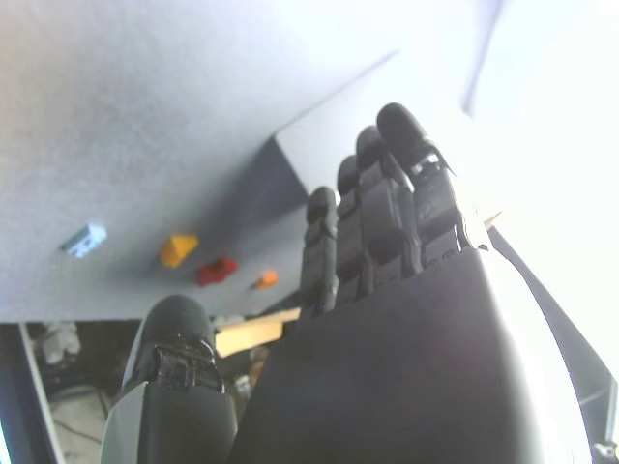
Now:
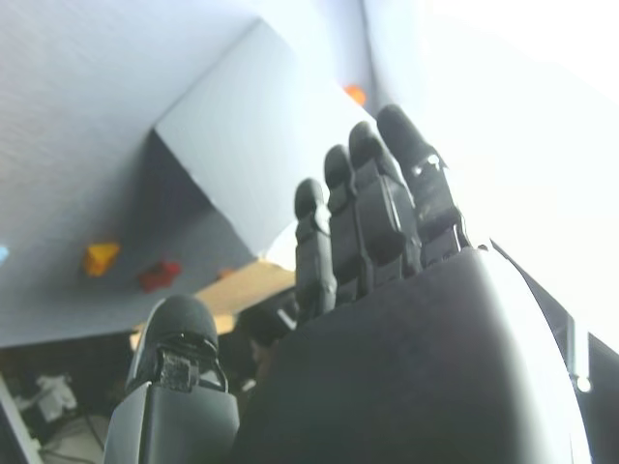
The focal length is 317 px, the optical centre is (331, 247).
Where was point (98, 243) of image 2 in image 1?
[181, 235]
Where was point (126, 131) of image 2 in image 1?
[249, 136]
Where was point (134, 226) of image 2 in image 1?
[217, 223]
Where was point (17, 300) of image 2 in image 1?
[92, 278]
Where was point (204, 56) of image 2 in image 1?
[341, 76]
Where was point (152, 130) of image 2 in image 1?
[271, 137]
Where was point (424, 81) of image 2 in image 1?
[526, 128]
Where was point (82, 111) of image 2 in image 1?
[222, 112]
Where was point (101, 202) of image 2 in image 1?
[200, 198]
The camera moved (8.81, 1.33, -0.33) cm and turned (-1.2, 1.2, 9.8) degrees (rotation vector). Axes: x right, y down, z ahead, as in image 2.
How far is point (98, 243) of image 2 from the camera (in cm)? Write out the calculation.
Match in image 1: (181, 235)
Lens distortion: small
Without the rotation = (181, 235) rotated by (1.2, -1.2, -9.8) degrees = (172, 255)
Parallax in x = 172 - 98 = 74 px
Pixels from centre = 172 - 331 = -159 px
Depth = (focal length * move right - pixels from centre * move ahead) / parallax = (317 * 8.81 - (-159) * (-0.33)) / 74 = (2792.77 - 52.47) / 74 = 2740.3 / 74 = 37.0 cm
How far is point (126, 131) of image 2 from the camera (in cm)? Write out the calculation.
Match in image 1: (249, 136)
Lens distortion: small
Without the rotation = (249, 136) rotated by (1.2, -1.2, -9.8) degrees = (223, 144)
Parallax in x = 223 - 126 = 97 px
Pixels from centre = 223 - 331 = -108 px
Depth = (focal length * move right - pixels from centre * move ahead) / parallax = (317 * 8.81 - (-108) * (-0.33)) / 97 = (2792.77 - 35.64) / 97 = 2757.13 / 97 = 28.4 cm
